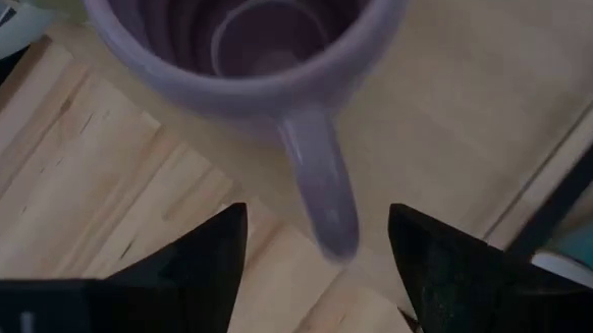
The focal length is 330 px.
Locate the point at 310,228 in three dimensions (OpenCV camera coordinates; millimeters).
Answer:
(8, 34, 182)

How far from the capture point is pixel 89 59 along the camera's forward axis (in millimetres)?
180

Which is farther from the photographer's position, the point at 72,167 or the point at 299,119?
the point at 72,167

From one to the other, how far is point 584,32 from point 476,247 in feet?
0.58

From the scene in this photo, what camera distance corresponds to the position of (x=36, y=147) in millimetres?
325

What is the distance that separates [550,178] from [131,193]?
13.21 inches

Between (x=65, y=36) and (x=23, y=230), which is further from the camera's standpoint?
(x=23, y=230)

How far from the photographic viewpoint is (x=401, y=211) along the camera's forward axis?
9.9 centimetres

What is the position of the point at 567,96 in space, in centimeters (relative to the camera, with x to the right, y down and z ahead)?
(14.6, -3.8, 17.7)

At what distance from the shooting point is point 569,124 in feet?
0.58

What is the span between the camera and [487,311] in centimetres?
6.3

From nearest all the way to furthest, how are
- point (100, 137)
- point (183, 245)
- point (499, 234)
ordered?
point (183, 245), point (499, 234), point (100, 137)

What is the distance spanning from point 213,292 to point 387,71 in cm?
14.8

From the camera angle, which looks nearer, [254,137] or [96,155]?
[254,137]

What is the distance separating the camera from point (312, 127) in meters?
0.08

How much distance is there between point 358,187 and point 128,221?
25.4cm

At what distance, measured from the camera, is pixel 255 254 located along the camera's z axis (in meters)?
0.33

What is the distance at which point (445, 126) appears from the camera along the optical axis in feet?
0.58

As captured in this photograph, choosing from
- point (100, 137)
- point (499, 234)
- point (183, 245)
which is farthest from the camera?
point (100, 137)

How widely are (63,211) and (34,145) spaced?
0.07 m

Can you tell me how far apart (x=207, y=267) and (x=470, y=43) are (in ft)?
0.59

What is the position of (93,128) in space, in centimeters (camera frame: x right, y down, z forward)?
(-20.2, -3.8, 32.4)

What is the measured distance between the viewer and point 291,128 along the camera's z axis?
82 mm
